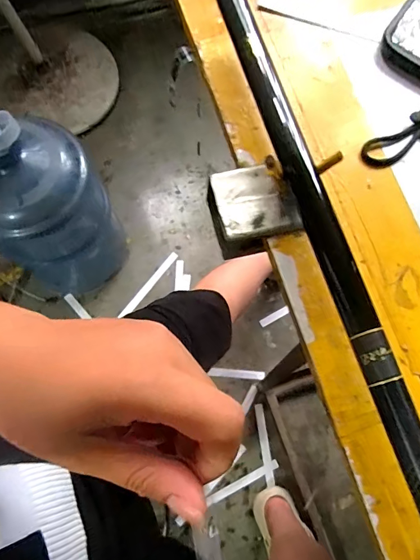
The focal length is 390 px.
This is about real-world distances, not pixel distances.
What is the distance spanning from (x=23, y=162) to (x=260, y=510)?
2.809ft

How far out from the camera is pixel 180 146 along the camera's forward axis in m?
1.160

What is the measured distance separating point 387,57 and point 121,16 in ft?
4.032

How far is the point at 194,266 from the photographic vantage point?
1051mm

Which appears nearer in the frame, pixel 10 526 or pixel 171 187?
pixel 10 526

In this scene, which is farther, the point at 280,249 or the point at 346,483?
the point at 346,483

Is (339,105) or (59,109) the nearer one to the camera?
(339,105)

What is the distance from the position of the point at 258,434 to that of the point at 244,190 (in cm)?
74.3

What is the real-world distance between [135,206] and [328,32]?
0.840 m

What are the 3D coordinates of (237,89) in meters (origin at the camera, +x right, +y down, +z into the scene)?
(0.023, -0.150, 0.330)

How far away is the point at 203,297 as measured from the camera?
66.4cm

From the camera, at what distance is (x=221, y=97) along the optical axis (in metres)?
0.333

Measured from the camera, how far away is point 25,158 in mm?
743

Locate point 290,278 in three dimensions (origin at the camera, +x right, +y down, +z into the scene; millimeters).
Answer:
(58, 0, 278)

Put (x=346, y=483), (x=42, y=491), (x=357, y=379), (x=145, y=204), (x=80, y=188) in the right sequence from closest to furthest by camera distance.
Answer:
(x=357, y=379)
(x=42, y=491)
(x=80, y=188)
(x=346, y=483)
(x=145, y=204)

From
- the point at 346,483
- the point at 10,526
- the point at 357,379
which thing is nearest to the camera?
the point at 357,379

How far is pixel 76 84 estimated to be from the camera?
1147mm

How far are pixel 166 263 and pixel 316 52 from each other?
76.1 cm

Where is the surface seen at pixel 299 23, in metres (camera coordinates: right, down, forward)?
(0.079, -0.219, 0.357)

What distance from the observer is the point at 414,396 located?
250 mm

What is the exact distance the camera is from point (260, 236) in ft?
0.946

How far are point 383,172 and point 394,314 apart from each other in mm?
115

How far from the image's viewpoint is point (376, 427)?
0.794ft
